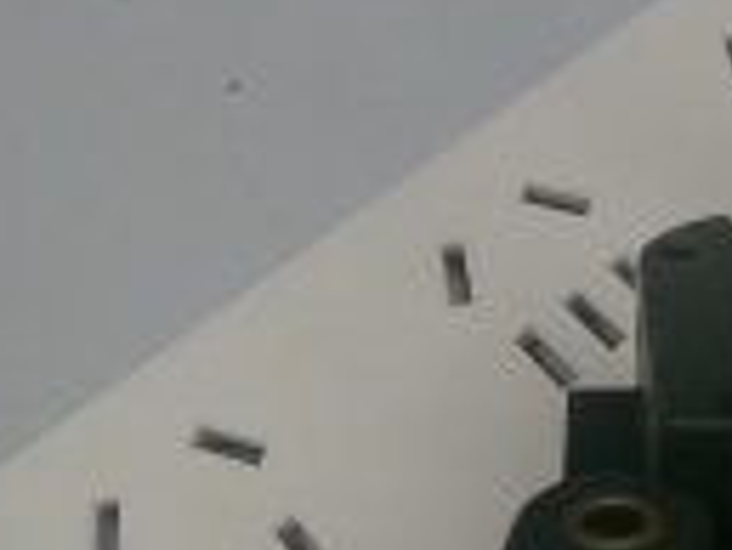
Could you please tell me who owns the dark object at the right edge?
Sorry, the photo can't show that.
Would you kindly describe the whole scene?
A pale surface with short, dark grey bar-shaped marks or pieces scattered on it fills much of the view, and a flat bluish-grey area lies beyond a diagonal edge at the upper left. A dark object, possibly part of the gripper, reaches in at the lower right and has a brassy ring near the bottom. The picture is rather blurry.
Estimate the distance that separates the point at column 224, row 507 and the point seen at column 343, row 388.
about 0.016 m
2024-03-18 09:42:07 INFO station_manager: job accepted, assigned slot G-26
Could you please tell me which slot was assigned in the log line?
Slot G-26.
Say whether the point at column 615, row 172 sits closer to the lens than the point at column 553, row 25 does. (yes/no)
yes
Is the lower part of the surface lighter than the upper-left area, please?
Yes, it is.
